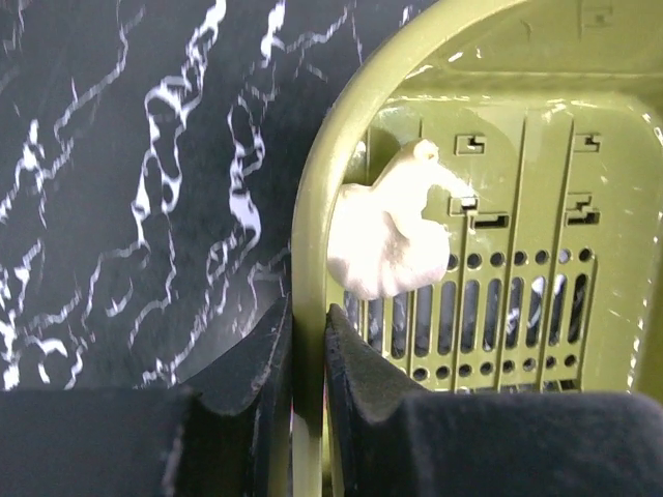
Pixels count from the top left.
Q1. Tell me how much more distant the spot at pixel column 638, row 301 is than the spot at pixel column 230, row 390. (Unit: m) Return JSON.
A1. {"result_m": 0.230}

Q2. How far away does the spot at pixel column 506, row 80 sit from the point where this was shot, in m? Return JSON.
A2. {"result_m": 0.248}

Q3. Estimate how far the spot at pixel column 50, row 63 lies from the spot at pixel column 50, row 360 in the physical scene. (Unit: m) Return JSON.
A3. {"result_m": 0.181}

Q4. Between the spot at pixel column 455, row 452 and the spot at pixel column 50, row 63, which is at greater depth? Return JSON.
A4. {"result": "spot at pixel column 50, row 63"}

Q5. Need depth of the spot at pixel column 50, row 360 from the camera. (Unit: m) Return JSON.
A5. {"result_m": 0.279}

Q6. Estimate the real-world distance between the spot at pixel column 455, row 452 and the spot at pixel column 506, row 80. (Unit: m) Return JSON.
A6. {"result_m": 0.257}

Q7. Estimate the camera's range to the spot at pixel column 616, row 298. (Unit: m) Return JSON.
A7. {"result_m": 0.302}

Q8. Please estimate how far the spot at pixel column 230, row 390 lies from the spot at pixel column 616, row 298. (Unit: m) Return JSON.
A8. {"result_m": 0.307}

